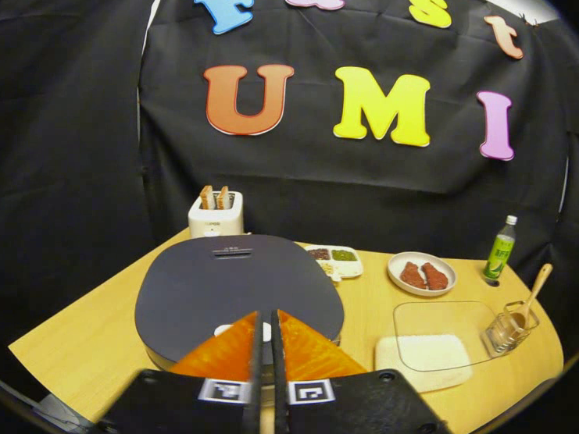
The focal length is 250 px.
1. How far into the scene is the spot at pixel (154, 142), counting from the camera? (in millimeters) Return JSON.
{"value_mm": 825}
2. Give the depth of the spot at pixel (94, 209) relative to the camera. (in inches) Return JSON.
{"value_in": 27}
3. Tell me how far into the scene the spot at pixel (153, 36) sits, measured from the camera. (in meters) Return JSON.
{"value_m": 0.63}
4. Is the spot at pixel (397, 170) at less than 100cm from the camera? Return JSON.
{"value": true}
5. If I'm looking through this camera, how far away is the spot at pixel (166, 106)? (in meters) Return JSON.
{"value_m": 0.77}
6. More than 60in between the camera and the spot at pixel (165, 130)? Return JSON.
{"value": false}
